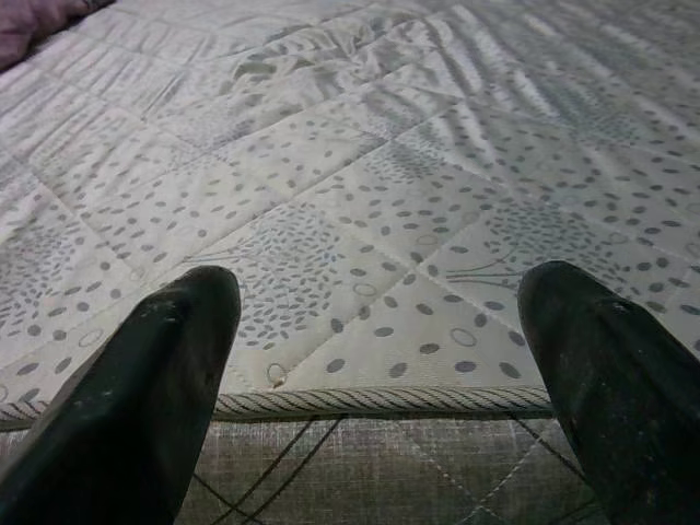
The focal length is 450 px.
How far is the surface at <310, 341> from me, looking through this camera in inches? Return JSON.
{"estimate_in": 8}

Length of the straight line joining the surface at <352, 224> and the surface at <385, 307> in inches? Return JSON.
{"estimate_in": 3}

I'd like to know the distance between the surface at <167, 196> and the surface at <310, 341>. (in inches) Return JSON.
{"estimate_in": 7}

